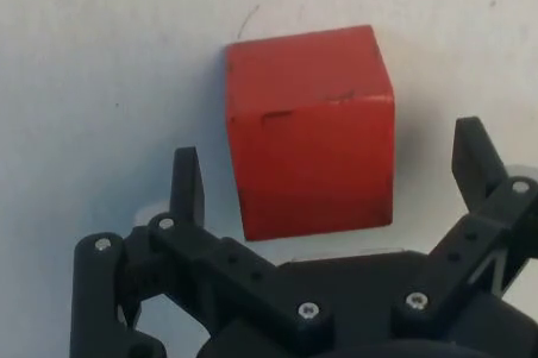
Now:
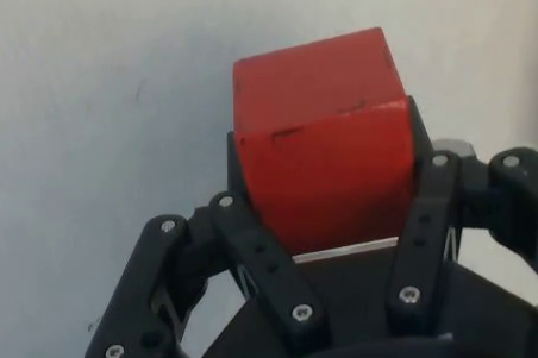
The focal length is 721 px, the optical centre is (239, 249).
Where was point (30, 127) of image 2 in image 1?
[72, 62]
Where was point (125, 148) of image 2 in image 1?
[207, 109]
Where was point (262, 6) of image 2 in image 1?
out of view
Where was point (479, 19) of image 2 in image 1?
out of view
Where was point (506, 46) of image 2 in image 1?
out of view
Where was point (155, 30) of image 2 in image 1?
out of view
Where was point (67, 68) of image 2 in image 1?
out of view
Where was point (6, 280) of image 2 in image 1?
out of view
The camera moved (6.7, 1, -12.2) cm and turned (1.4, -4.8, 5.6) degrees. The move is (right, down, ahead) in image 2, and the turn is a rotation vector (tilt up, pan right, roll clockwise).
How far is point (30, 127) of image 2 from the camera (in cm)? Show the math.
Same point in image 1: (72, 62)
Lens distortion: small
Without the rotation = (72, 62) rotated by (-1.4, 4.8, -5.6) degrees = (119, 97)
Shift in x = 119 - 30 = 89 px
Pixels from centre = 119 - 239 = -120 px
Depth = (focal length · move right - pixels from centre · move ahead) / shift = (721 · 6.7 - (-120) · (-12.2)) / 89 = (4830.7 - 1464) / 89 = 3366.7 / 89 = 37.8 cm
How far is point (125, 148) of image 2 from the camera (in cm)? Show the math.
Same point in image 1: (207, 109)
Lens distortion: small
Without the rotation = (207, 109) rotated by (-1.4, 4.8, -5.6) degrees = (255, 128)
Shift in x = 255 - 125 = 130 px
Pixels from centre = 255 - 239 = 16 px
Depth = (focal length · move right - pixels from centre · move ahead) / shift = (721 · 6.7 - 16 · (-12.2)) / 130 = (4830.7 - (-195.2)) / 130 = 5025.9 / 130 = 38.7 cm
